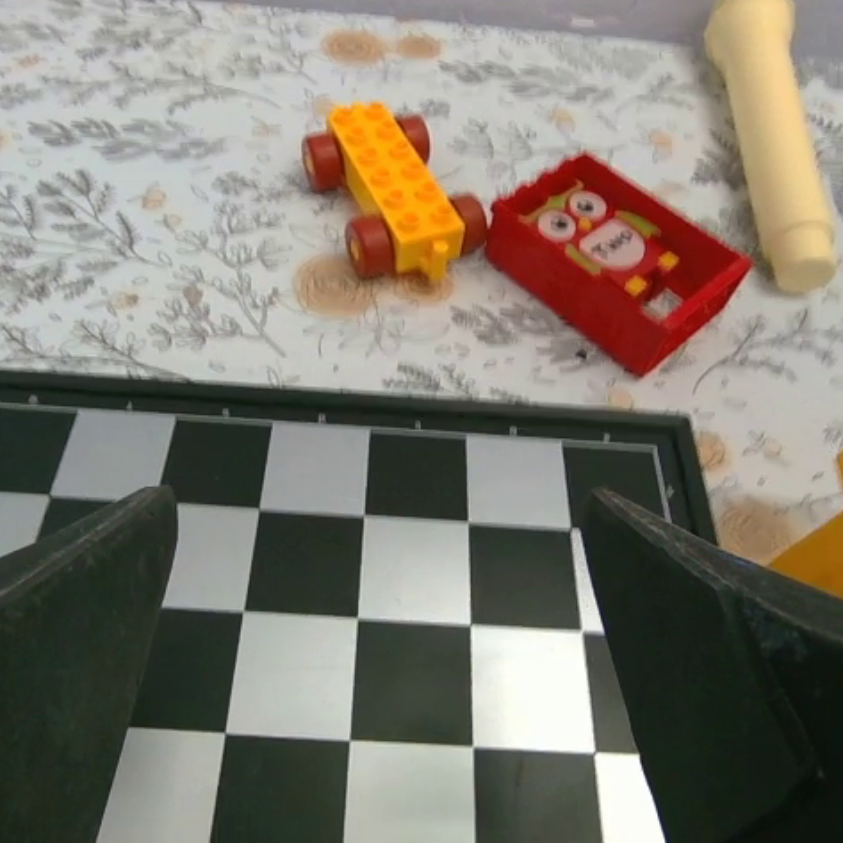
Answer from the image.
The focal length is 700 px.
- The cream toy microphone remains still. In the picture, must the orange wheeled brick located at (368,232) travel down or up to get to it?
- up
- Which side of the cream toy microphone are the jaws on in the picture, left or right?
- left
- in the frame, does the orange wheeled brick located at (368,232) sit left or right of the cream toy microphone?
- left
